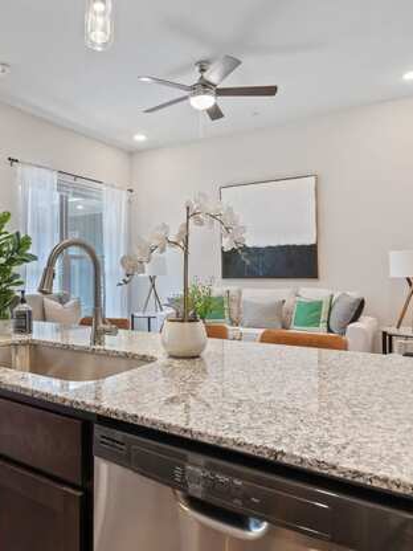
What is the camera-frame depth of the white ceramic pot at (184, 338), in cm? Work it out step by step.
Edge pixels: (160, 338), (207, 338)
True span across the view ≈ 15.1 cm
Span in the image = 207 - 160 = 47 px
Focal length ≈ 430 px
Depth = focal length × true span / span in the image = 430 × 15.1 / 47 = 138.1 cm
